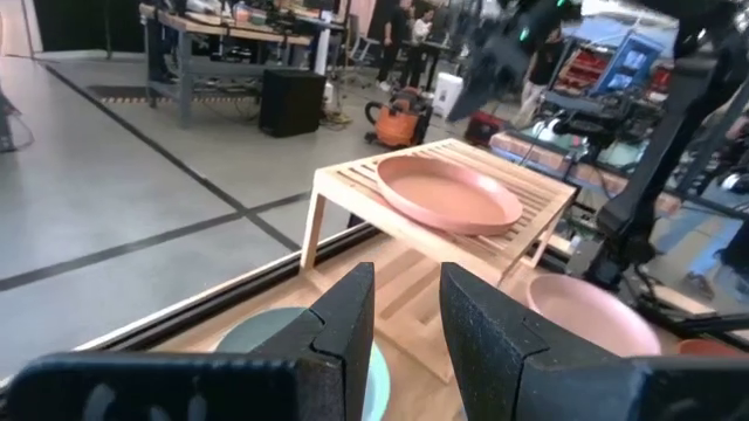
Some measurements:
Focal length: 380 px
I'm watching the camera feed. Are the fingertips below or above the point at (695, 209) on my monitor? Below
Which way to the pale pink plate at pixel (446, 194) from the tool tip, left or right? Right
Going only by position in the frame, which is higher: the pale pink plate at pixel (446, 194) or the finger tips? The pale pink plate at pixel (446, 194)
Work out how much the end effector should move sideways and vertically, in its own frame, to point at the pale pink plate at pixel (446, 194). 0.079m right, then 0.091m down
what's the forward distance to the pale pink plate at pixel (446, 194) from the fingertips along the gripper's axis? About 0.378m
